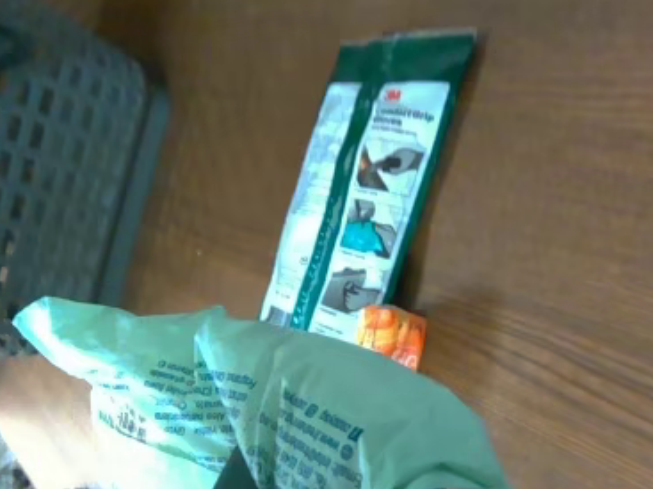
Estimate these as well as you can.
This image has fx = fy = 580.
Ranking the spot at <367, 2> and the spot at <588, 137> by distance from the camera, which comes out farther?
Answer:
spot at <367, 2>
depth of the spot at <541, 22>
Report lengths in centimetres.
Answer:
40
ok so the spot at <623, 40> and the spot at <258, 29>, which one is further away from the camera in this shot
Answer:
spot at <258, 29>
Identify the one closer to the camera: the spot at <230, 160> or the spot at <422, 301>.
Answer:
spot at <422, 301>
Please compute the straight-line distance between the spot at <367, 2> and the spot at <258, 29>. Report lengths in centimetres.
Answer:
15
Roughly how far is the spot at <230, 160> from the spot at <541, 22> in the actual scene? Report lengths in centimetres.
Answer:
32
